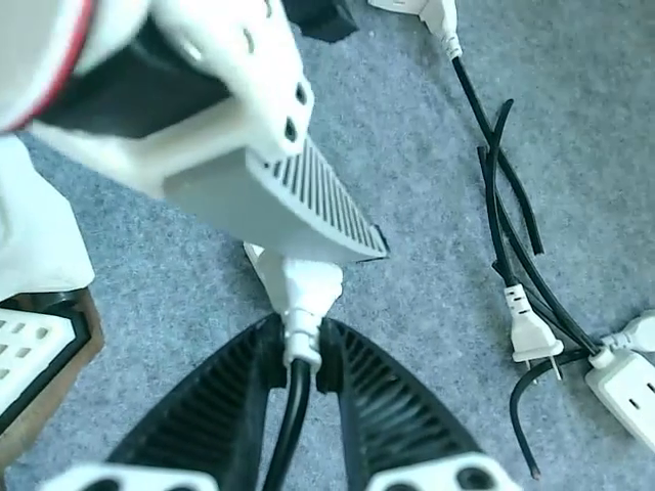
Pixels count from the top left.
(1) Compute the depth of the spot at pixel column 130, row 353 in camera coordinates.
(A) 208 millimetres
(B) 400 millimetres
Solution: (A) 208 millimetres
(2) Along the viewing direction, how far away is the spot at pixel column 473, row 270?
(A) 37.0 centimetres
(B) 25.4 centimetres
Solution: (B) 25.4 centimetres
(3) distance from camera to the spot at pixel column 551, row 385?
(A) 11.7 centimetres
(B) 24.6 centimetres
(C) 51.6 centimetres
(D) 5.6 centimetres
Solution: (B) 24.6 centimetres
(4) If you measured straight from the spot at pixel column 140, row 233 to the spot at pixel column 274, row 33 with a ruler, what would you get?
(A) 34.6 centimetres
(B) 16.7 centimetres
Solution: (B) 16.7 centimetres
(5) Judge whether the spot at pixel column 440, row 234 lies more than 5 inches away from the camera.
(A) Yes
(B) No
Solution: (A) Yes
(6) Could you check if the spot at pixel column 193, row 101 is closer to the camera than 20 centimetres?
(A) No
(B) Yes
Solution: (B) Yes
